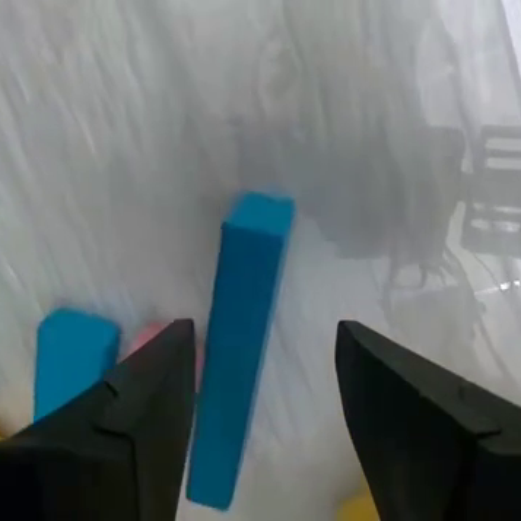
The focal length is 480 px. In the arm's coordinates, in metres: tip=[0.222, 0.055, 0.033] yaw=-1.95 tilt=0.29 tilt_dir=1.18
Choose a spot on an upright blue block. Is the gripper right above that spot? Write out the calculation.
Upright blue block: pixel (238, 346)
Spot straight below the gripper: (276, 316)
Error right in the image ≈ -0.010 m
Error up in the image ≈ -0.010 m
Image right, in the arm's axes = (cos(yaw), sin(yaw)) = (cos(-1.95), sin(-1.95)) = (-0.370, -0.929)
Image up, in the arm's axes = (-sin(yaw), cos(yaw)) = (0.929, -0.370)
Move = error right × image right + error up × image up = -0.010 × (-0.370, -0.929) + (-0.010) × (0.929, -0.370) = (-0.006, 0.013) m
Goal = tip + move = (0.222, 0.055) + (-0.006, 0.013) = (0.216, 0.068) m
Length of the move = √((-0.006)² + 0.013²) = 0.014 m
Lined up (within 0.02 m)? 0.014 < 0.02, so yes
